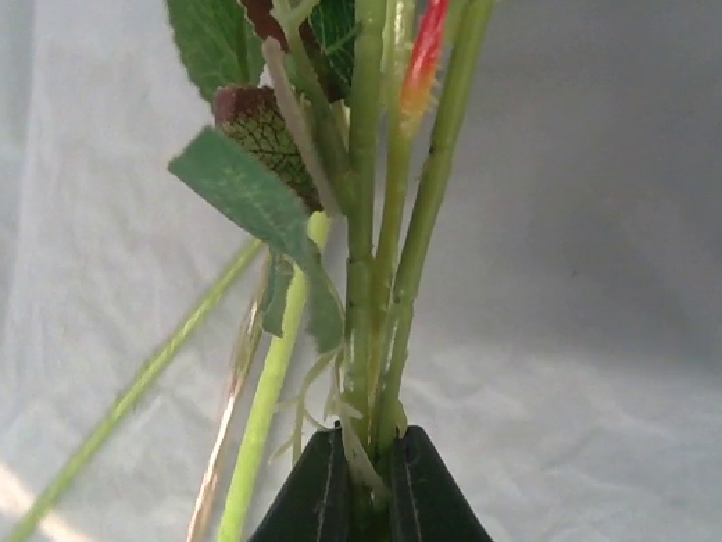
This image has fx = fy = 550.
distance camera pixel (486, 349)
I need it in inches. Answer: 6.0
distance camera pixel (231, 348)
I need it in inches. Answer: 6.9
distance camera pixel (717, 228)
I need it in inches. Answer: 5.4
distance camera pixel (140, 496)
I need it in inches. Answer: 7.1
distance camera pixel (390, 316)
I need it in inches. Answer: 3.5
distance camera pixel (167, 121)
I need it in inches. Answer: 7.3
